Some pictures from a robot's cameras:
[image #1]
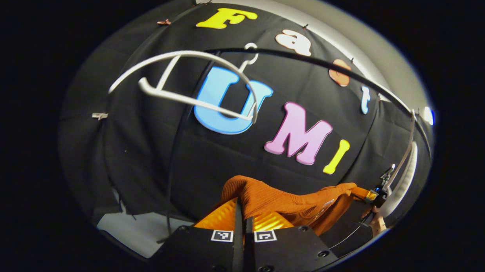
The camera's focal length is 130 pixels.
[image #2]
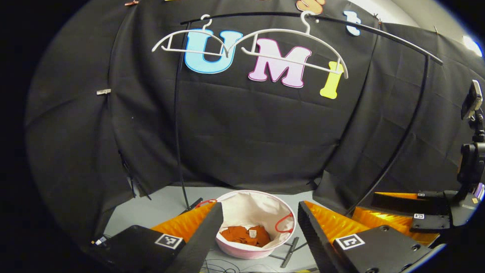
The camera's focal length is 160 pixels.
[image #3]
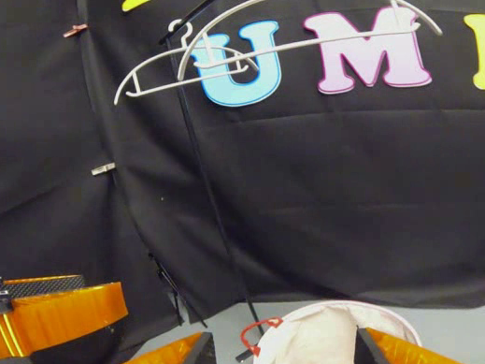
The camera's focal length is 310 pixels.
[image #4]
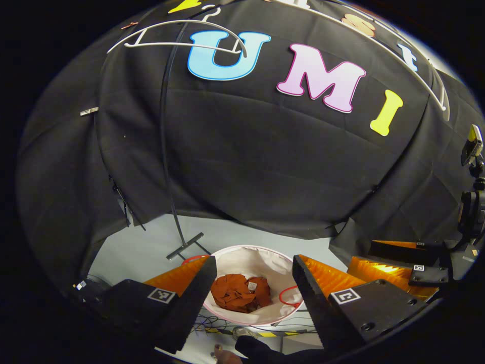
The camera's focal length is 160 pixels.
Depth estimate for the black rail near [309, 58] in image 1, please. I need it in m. 0.157 meters
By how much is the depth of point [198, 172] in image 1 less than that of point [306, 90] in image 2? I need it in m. 0.331 meters
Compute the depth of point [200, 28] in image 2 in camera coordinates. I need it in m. 0.691 meters
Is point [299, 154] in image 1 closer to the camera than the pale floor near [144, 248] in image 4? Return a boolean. true
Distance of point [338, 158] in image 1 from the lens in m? 0.704 meters
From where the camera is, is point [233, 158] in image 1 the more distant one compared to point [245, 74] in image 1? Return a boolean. true
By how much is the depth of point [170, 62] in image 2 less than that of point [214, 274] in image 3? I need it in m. 0.631 meters
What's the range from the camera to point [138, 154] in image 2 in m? 1.028 meters
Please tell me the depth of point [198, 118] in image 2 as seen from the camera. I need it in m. 0.994 meters
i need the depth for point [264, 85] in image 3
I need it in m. 0.912 meters
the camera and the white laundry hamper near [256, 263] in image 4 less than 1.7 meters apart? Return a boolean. true
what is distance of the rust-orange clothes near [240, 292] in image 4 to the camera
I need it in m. 0.649 meters
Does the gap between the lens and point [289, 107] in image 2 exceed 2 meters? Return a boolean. false
